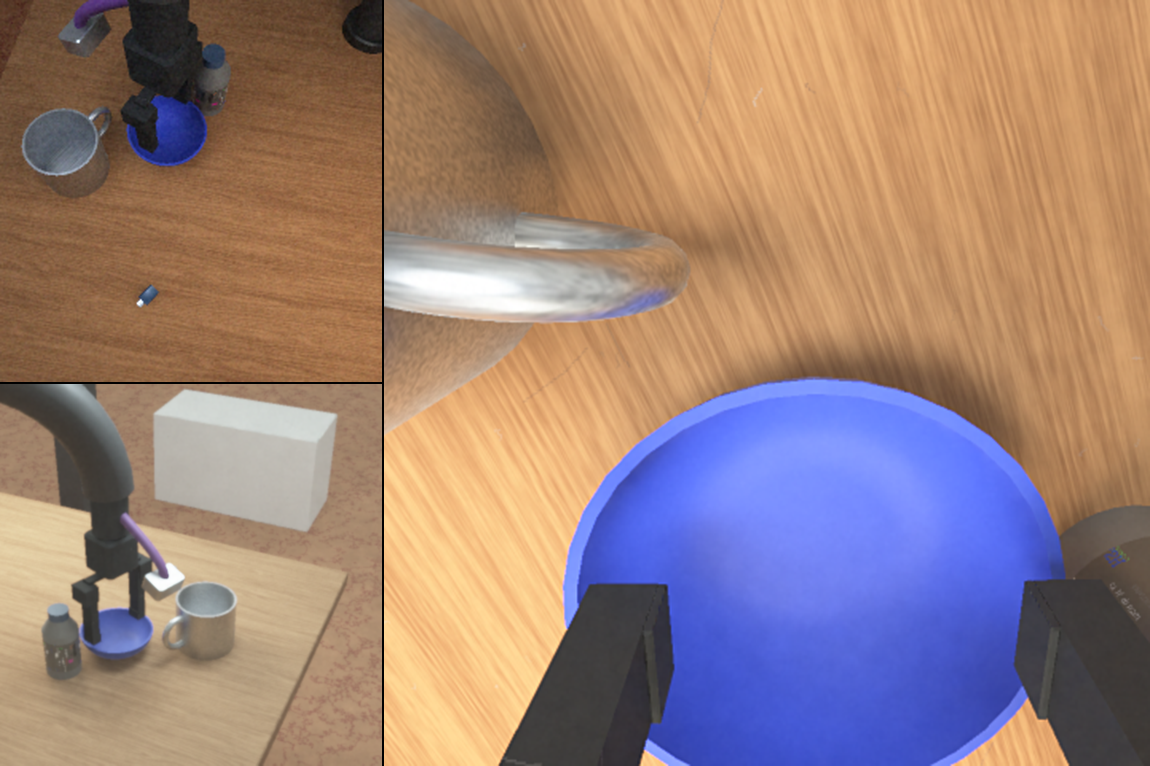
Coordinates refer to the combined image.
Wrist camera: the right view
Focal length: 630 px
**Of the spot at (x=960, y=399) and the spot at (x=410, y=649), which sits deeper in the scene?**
The spot at (x=410, y=649), I'd say.

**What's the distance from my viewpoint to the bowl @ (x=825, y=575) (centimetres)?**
The bowl @ (x=825, y=575) sits about 17.1 centimetres away.

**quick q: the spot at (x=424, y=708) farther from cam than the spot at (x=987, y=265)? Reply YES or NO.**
YES

